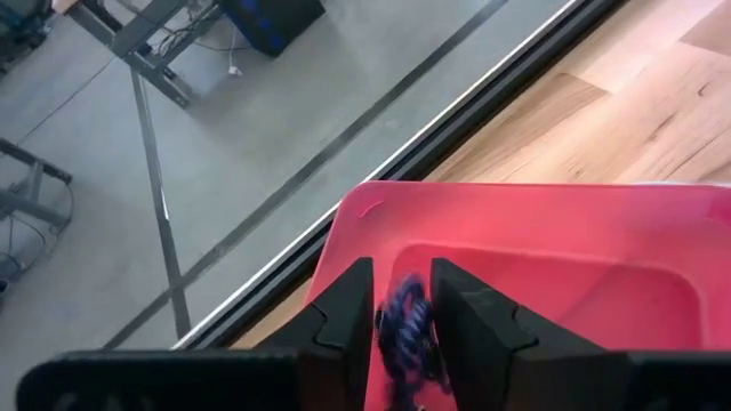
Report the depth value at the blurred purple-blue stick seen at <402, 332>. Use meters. 0.099 m.
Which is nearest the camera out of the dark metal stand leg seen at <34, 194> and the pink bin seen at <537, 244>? The pink bin.
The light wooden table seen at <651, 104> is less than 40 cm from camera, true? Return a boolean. True
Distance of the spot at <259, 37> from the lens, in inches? 88.2 in.
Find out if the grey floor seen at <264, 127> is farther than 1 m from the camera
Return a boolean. True
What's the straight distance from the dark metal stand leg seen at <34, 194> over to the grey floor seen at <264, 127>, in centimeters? 178.2 cm.
